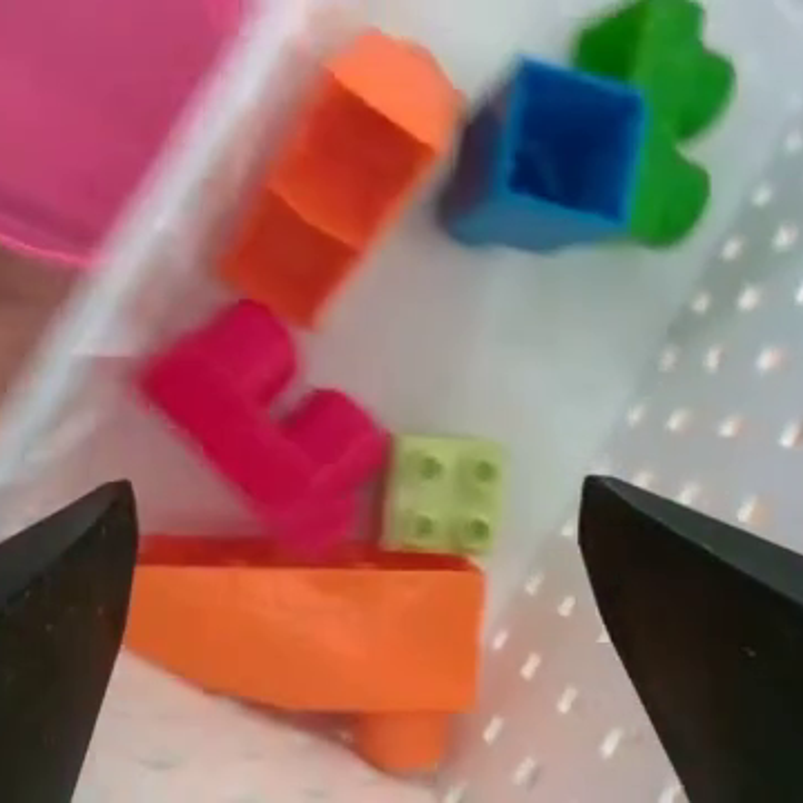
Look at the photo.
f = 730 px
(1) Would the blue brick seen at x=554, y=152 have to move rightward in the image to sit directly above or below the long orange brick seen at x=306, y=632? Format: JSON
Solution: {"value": "no"}
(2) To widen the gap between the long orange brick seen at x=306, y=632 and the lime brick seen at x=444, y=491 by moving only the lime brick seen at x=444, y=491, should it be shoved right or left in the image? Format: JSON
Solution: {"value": "right"}
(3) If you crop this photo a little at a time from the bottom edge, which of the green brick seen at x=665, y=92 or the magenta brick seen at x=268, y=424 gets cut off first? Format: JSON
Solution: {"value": "the magenta brick"}
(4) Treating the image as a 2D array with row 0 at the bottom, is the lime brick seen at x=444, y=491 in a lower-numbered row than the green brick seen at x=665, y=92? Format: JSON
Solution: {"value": "yes"}
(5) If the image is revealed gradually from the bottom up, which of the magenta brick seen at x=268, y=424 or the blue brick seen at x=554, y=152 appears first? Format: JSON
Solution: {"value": "the magenta brick"}
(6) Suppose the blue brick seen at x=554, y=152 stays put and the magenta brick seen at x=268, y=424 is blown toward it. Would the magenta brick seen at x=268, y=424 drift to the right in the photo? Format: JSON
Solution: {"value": "yes"}
